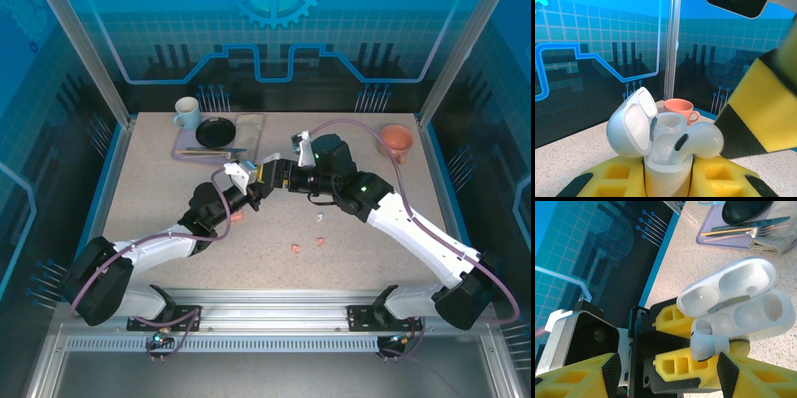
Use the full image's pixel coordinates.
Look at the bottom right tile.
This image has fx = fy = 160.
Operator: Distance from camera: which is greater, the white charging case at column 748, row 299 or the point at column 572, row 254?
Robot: the point at column 572, row 254
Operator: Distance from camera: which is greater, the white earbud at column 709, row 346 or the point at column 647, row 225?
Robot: the point at column 647, row 225
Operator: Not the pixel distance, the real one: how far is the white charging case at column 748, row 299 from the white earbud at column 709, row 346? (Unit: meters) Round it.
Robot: 0.04 m
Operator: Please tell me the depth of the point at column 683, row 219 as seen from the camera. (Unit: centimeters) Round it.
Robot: 69 cm
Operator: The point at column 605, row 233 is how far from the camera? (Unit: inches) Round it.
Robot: 25 in
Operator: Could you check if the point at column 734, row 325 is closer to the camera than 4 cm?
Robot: no
